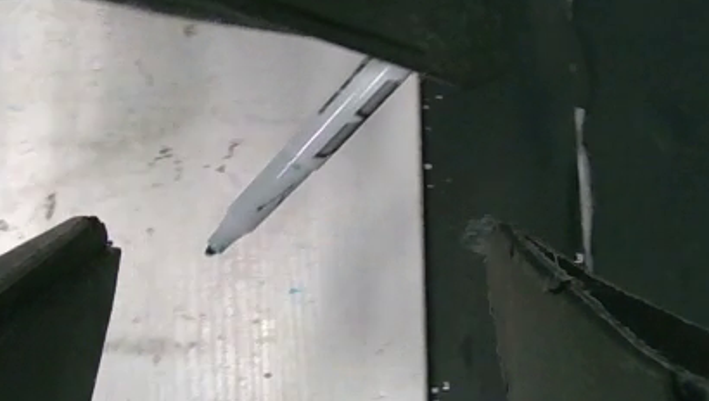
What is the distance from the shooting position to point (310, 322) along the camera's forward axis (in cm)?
30.2

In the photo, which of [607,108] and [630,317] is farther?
[607,108]

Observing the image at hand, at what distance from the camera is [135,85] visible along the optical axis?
0.317m

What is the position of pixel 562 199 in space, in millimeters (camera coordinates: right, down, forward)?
(82, -1, 301)

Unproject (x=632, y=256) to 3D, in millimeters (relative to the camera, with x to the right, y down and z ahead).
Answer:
(107, 21, 297)

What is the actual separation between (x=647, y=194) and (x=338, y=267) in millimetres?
125

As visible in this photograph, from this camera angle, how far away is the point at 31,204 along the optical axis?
31.4 cm

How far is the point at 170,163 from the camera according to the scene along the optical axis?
0.313m

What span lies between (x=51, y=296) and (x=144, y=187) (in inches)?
7.99

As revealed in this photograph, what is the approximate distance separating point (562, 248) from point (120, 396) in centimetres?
18.6

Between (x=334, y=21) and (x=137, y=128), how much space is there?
19.1cm

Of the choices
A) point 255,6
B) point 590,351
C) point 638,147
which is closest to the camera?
point 590,351

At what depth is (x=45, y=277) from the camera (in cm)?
11.2

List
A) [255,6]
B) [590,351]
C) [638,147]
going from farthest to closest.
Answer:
[638,147] → [255,6] → [590,351]

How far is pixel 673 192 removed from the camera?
0.298 meters

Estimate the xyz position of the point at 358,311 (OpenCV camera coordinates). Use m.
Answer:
(0.001, 0.044, 0.301)

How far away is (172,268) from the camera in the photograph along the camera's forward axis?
1.009 feet

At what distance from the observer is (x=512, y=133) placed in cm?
30.5

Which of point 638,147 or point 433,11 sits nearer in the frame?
point 433,11

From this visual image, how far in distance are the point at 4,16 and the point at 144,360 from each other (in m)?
0.166

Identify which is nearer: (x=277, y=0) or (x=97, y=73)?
(x=277, y=0)

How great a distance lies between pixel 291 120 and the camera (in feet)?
1.022
